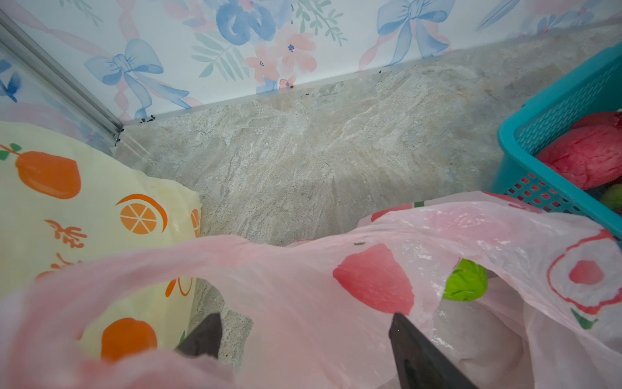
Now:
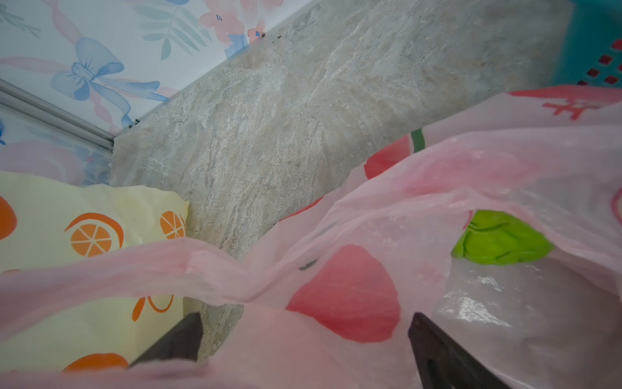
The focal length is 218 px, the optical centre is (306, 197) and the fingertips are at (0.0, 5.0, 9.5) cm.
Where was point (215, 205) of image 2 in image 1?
[227, 213]
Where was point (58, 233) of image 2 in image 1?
[110, 205]
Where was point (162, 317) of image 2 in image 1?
[183, 300]
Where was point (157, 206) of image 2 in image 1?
[189, 202]
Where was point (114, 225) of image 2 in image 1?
[160, 210]
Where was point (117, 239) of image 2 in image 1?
[161, 222]
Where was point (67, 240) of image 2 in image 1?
[117, 213]
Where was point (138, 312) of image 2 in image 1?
[170, 290]
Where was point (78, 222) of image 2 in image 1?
[129, 200]
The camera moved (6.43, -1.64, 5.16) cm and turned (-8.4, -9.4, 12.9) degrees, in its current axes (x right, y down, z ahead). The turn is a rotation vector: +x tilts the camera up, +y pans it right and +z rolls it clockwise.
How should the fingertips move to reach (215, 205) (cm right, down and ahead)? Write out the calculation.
In image 1: (227, 213)
Lens distortion: small
Without the rotation = (227, 213) rotated by (8.4, 9.4, -12.9) degrees = (267, 194)
Disparity in x = 267 - 215 = 52 px
Pixels from centre = 267 - 306 = -39 px
Depth = (focal length · move right - pixels from centre · move ahead) / disparity = (218 · 6.43 - (-39) · 5.16) / 52 = (1401.74 - (-201.24)) / 52 = 1602.98 / 52 = 30.8 cm
Right of the camera = (x - centre x) · depth / focal length = (215 - 306) · 30.8 / 218 = -12.9 cm
Down from the camera = (y - centre y) · depth / focal length = (205 - 197) · 30.8 / 218 = 1.1 cm
Offset = (right, down, depth) - fingertips = (-12.9, 1.1, 30.8) - (0.0, 5.0, 9.5) = (-12.9, -3.9, 21.3) cm
Between the fingers? no
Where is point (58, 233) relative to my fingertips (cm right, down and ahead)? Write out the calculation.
In image 1: (110, 205)
Lens distortion: small
Without the rotation = (110, 205) rotated by (8.4, 9.4, -12.9) degrees = (170, 209)
Disparity in x = 170 - 58 = 112 px
Pixels from centre = 170 - 306 = -136 px
Depth = (focal length · move right - pixels from centre · move ahead) / disparity = (218 · 6.43 - (-136) · 5.16) / 112 = (1401.74 - (-701.76)) / 112 = 2103.5 / 112 = 18.8 cm
Right of the camera ≈ -21.5 cm
Down from the camera ≈ 2.9 cm
Offset = (right, down, depth) - fingertips = (-21.5, 2.9, 18.8) - (0.0, 5.0, 9.5) = (-21.5, -2.1, 9.3) cm
Between the fingers? no
